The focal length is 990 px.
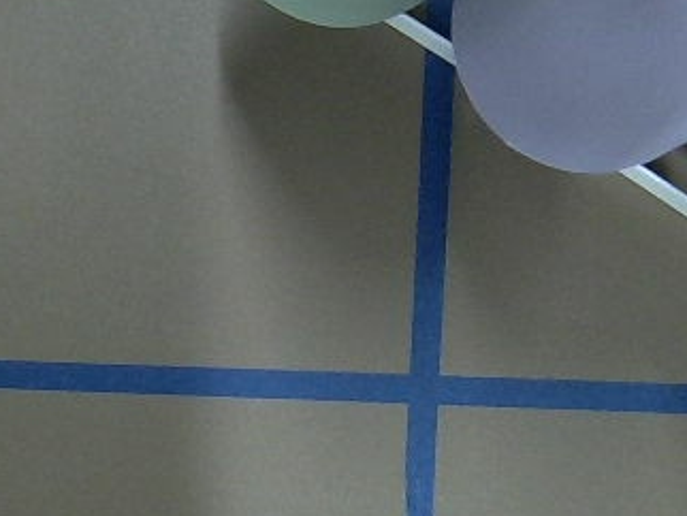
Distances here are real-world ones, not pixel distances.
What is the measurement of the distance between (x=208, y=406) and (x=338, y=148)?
99 mm

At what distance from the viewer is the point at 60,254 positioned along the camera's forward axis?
0.335 meters

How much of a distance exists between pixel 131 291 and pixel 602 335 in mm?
160

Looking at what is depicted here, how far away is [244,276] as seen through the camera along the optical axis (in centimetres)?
33.8

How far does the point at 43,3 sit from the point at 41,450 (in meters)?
0.155

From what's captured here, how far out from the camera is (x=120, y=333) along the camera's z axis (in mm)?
335

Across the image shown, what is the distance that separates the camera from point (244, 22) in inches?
13.47

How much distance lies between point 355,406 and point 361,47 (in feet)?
0.397

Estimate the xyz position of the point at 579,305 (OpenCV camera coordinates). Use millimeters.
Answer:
(78, 17, 343)

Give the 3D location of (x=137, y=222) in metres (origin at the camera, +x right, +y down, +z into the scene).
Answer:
(-0.071, -0.012, 0.337)

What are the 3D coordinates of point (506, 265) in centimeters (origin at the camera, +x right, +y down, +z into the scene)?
(5.4, 0.3, 34.2)

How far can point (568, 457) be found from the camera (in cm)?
34.0

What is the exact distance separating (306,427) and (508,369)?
0.071m

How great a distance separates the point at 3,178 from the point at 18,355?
6.2 centimetres

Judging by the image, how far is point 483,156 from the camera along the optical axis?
0.344 meters

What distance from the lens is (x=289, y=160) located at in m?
0.341

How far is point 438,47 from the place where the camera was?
33.7 centimetres

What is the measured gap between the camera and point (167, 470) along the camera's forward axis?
33.3 centimetres
